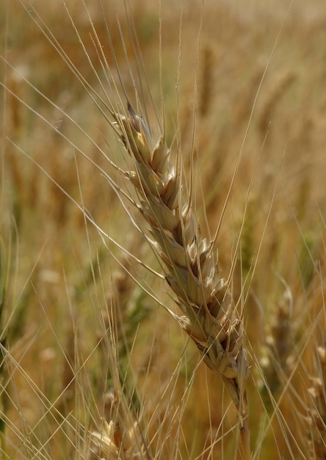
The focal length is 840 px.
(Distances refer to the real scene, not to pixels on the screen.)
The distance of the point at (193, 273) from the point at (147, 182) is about 1 inch.
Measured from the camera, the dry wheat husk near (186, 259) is 9 inches away.
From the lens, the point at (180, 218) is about 9 inches away.
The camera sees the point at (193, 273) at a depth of 9 inches.
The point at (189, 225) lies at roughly 10 inches from the camera.
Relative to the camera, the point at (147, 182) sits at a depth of 9 inches.
